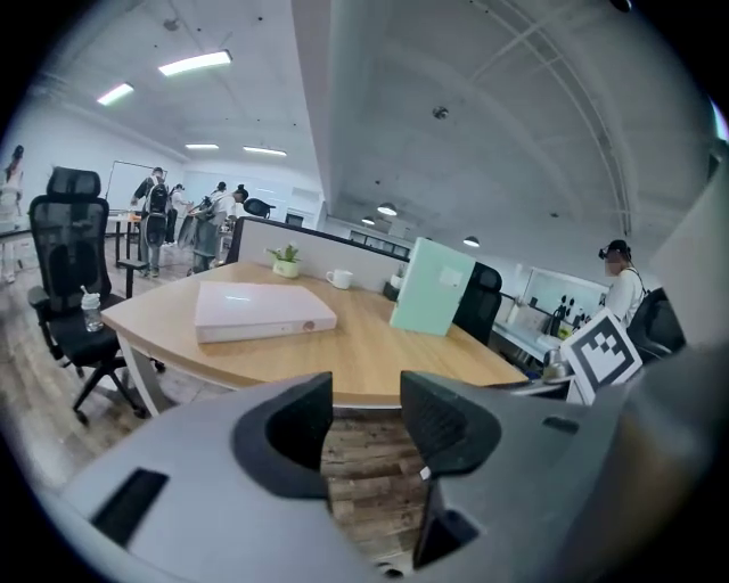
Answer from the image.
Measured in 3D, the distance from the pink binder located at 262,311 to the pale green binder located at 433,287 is 0.52 m.
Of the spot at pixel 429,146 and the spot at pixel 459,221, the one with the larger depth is the spot at pixel 459,221.
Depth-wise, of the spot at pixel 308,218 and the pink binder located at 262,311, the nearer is the pink binder located at 262,311.
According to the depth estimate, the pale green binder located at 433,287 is 0.57 m from the camera.
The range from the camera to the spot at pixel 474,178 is 3.03 m.
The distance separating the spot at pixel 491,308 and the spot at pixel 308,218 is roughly 5.16 m.
